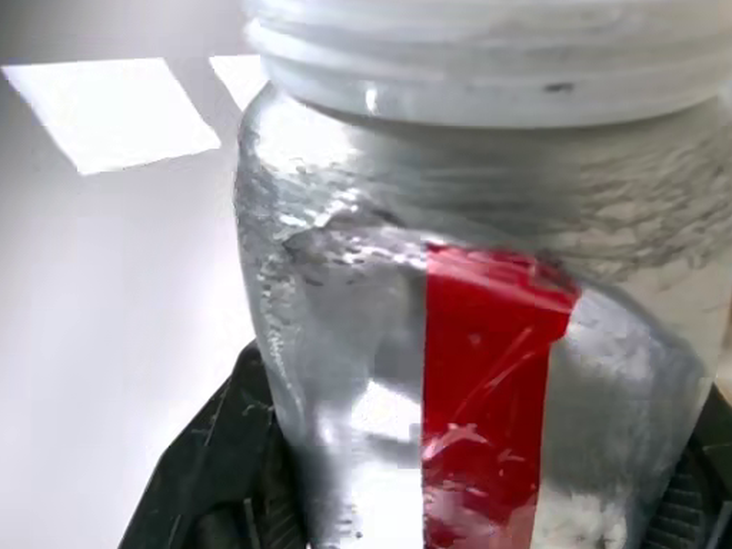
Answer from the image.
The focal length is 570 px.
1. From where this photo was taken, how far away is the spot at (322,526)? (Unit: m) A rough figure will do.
0.07m
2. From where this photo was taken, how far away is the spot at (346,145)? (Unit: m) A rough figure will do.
0.06m
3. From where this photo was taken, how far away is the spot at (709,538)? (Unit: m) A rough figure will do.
0.06m
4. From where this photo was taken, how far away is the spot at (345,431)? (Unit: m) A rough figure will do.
0.06m
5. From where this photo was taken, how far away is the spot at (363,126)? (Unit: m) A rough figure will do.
0.05m
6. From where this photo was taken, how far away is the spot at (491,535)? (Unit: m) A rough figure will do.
0.06m
